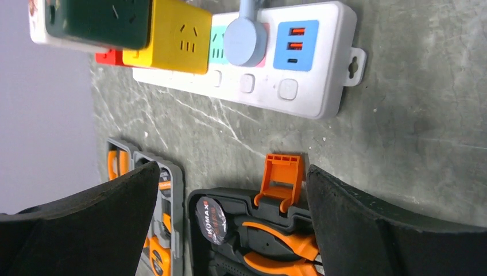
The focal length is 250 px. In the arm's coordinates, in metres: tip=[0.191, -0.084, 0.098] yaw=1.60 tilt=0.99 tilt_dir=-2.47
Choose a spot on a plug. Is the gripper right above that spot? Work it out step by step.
Plug: at (246, 33)
Where the gripper would land: (308, 148)
Gap right in the image ≈ -0.032 m
Gap up in the image ≈ 0.092 m
Image right, in the arm's axes = (cos(yaw), sin(yaw)) = (cos(1.60), sin(1.60)) = (-0.029, 1.000)
Image up, in the arm's axes = (-sin(yaw), cos(yaw)) = (-1.000, -0.029)
Move = gap right * image right + gap up * image up = -0.032 * (-0.029, 1.000) + 0.092 * (-1.000, -0.029) = (-0.091, -0.035) m
Goal = tip + move = (0.191, -0.084) + (-0.091, -0.035) = (0.100, -0.119) m
Distance to move = sqrt((-0.091)^2 + (-0.035)^2) = 0.097 m
Lined up (within 0.02 m)? 0.097 >= 0.02, so no
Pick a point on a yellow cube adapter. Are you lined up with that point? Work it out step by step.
Yellow cube adapter: at (176, 51)
Where the gripper would land: (308, 148)
Gap right in the image ≈ -0.096 m
Gap up in the image ≈ 0.083 m
Image right, in the arm's axes = (cos(yaw), sin(yaw)) = (cos(1.60), sin(1.60)) = (-0.029, 1.000)
Image up, in the arm's axes = (-sin(yaw), cos(yaw)) = (-1.000, -0.029)
Move = gap right * image right + gap up * image up = -0.096 * (-0.029, 1.000) + 0.083 * (-1.000, -0.029) = (-0.080, -0.098) m
Goal = tip + move = (0.191, -0.084) + (-0.080, -0.098) = (0.111, -0.182) m
Distance to move = sqrt((-0.080)^2 + (-0.098)^2) = 0.127 m
Lined up (within 0.02 m)? 0.127 >= 0.02, so no
